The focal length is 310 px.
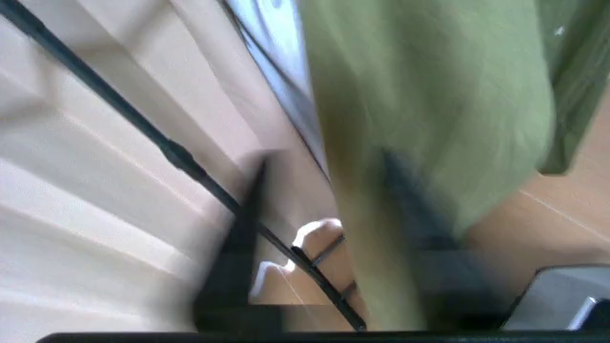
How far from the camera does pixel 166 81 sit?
66.4 centimetres

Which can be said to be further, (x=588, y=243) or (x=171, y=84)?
(x=588, y=243)

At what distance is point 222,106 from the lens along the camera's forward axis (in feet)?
2.467

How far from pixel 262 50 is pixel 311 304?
0.893 metres

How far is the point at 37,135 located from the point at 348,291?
38.91 inches

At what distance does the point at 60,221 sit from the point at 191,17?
0.506 m

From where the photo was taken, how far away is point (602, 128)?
105.8cm

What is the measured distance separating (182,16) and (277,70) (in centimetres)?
21.6

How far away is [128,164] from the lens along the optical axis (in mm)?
712

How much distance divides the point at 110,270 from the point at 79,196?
0.280 metres

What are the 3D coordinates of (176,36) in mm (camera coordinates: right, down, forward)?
(-239, -259, 599)

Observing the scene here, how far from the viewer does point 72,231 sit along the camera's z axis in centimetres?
68.9

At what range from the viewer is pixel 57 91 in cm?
55.4

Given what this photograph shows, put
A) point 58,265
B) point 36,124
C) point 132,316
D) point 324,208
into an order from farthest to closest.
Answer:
point 324,208, point 132,316, point 58,265, point 36,124

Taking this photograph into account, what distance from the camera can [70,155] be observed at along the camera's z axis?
23.45 inches

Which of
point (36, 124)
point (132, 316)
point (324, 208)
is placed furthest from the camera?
point (324, 208)

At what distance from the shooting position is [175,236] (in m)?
0.842

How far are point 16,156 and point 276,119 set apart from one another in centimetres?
50.0

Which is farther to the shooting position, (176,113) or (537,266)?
(537,266)

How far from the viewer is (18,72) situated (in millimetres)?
509

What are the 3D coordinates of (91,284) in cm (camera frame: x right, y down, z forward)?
(-51.3, 28.1, 75.4)

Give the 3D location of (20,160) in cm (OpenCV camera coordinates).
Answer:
(-47.6, -1.6, 52.4)

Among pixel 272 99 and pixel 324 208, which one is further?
pixel 324 208
